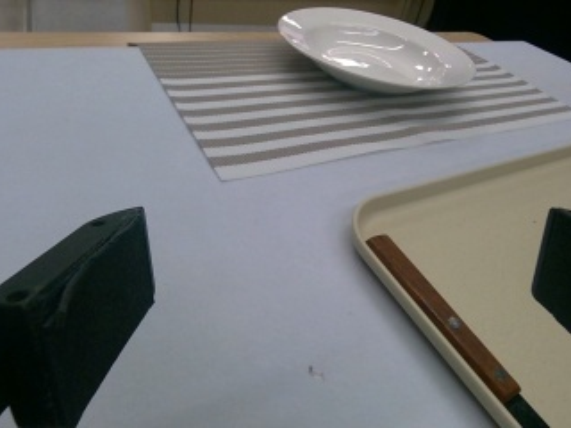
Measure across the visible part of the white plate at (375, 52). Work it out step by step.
Actual size ≈ 20.0 cm
Opposite edges: (278, 29), (472, 77)
Size in the image = √((472 − 278)² + (77 − 29)²) = 200 px
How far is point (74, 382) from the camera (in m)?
0.063
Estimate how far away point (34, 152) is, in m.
0.242
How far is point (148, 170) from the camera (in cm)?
24.6
